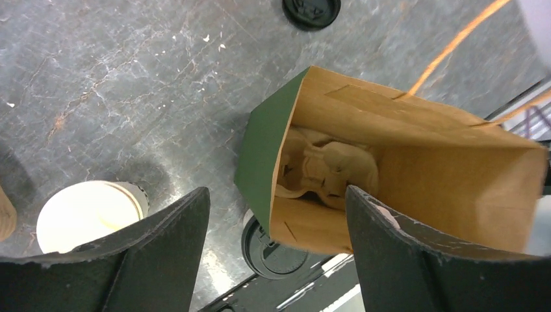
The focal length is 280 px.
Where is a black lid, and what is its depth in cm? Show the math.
Pixel: (310, 14)
Endpoints: (286, 15), (336, 15)
Span in pixels = 336 - 286 = 50 px
True span ≈ 8.1 cm
Distance = focal length * true span / span in pixels = 280 * 8.1 / 50 = 45.4 cm
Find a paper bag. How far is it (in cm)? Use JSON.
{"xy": [462, 171], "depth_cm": 28.6}
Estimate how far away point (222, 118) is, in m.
0.426
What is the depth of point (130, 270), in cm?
7.0
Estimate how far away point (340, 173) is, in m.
0.435
